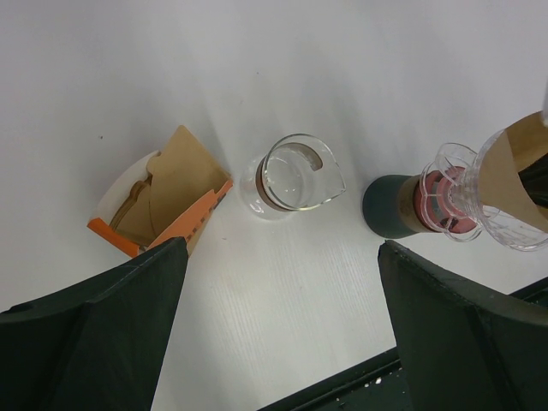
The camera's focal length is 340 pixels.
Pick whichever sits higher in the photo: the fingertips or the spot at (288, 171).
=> the spot at (288, 171)
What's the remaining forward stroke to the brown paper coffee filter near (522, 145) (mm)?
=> 117 mm
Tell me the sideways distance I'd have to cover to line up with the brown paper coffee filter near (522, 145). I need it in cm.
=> 18.3 cm to the right
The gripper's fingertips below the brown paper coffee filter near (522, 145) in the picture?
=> yes
